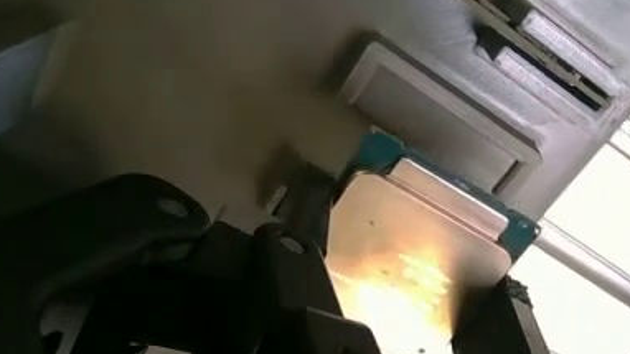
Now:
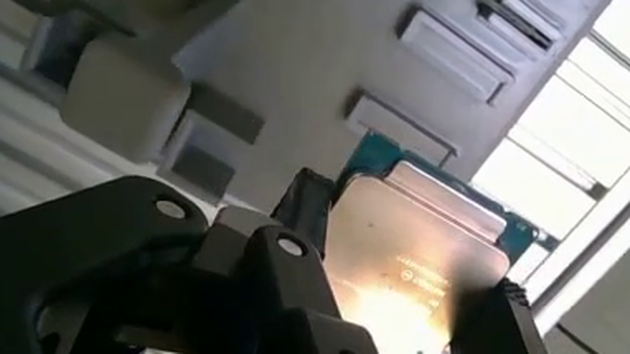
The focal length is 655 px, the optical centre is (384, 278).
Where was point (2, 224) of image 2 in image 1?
on the gripper
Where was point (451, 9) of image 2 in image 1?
[430, 36]
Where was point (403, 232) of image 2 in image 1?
moved
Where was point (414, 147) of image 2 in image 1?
hidden
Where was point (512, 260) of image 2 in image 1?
moved
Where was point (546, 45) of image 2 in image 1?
[598, 103]
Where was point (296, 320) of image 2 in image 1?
on the gripper
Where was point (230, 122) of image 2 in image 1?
hidden
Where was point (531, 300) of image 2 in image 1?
out of view
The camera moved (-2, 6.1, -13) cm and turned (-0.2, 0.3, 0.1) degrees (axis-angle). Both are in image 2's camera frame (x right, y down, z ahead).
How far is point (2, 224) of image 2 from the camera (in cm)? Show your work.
In image 1: it moves with the camera, so can't triangulate
Depth ≈ 8.3 cm
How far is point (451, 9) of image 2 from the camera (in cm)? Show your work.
In image 1: (430, 36)
Lens distortion: small
Corrected for the turn = (430, 36) rotated by (0.2, -0.3, -0.1) degrees = (426, 33)
Disparity in x = 426 − 451 = -25 px
Pixels from centre = 426 − 384 = 42 px
Depth = (focal length × move right − pixels from centre × move ahead) ÷ disparity = (655 × (-2) − 42 × (-13)) ÷ (-25) = (-1310 − (-546)) ÷ (-25) = -764 ÷ (-25) = 30.6 cm
